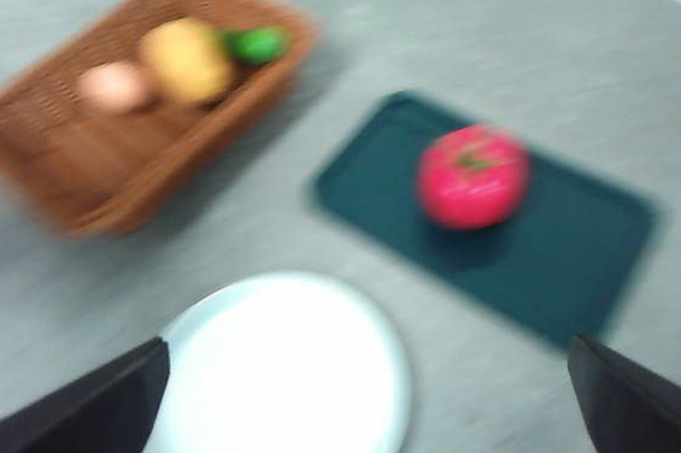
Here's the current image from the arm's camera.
| range to the dark tray at pixel 564,262 (inches) | 17.0 |
| TCP to the tomato at pixel 474,176 along tool axis (inches) | 11.3 |
| lateral gap to the dark tray at pixel 564,262 (inches) | 6.1 right |
